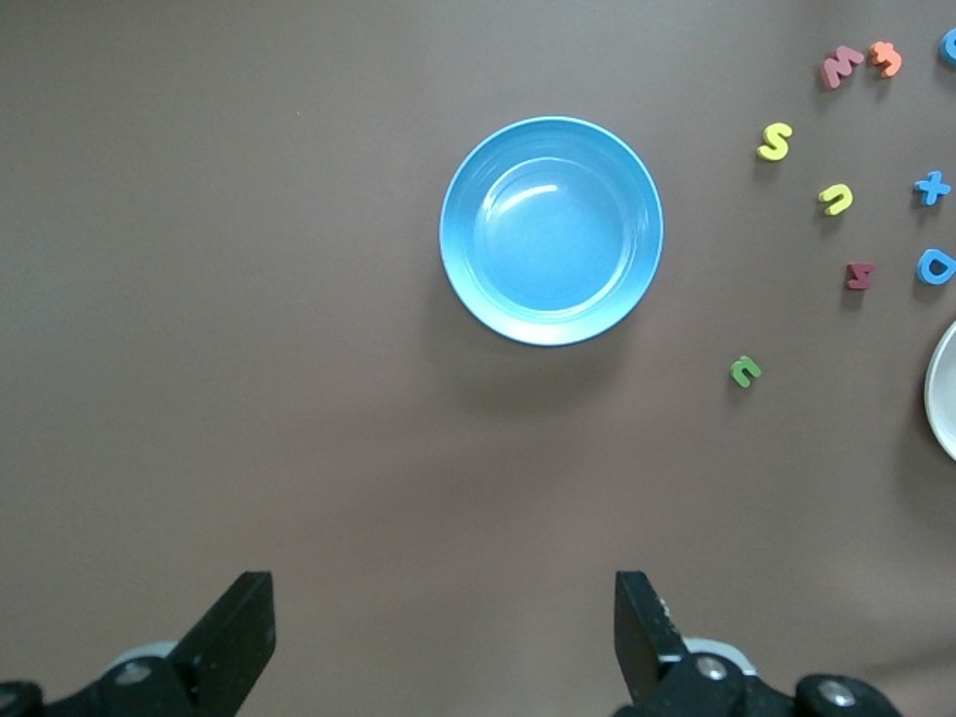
The blue plate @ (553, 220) lies to the gripper's right.
The approach depth from the fingertips to the blue plate is about 37.5 centimeters.
